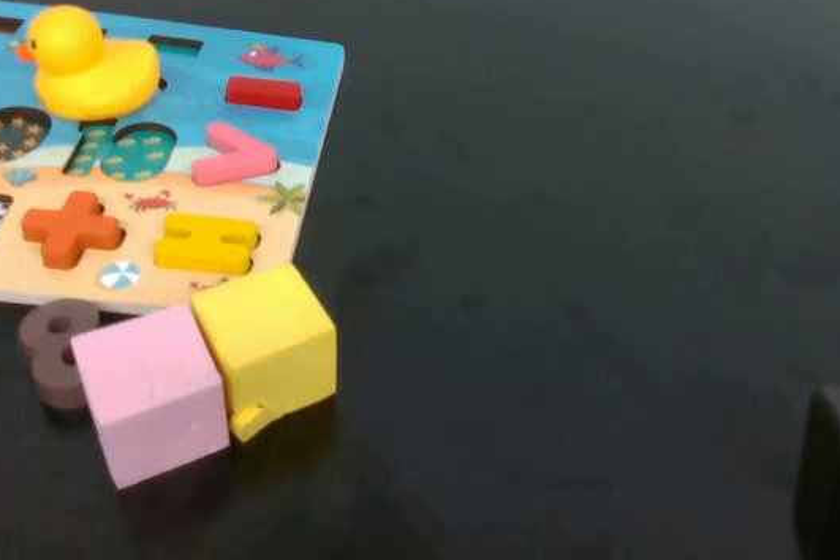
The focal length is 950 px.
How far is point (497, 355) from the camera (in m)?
0.345
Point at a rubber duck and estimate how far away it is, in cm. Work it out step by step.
Pixel: (87, 62)
Edges: (61, 118), (104, 37)
Size in pixels = √((104 - 61)² + (118 - 37)²) = 92 px
Real size ≈ 3.7 cm
Distance from the camera = focal length · real size / size in pixels = 950 · 3.7 / 92 = 38.2 cm
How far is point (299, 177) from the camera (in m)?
0.392
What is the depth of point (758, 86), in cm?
48.7
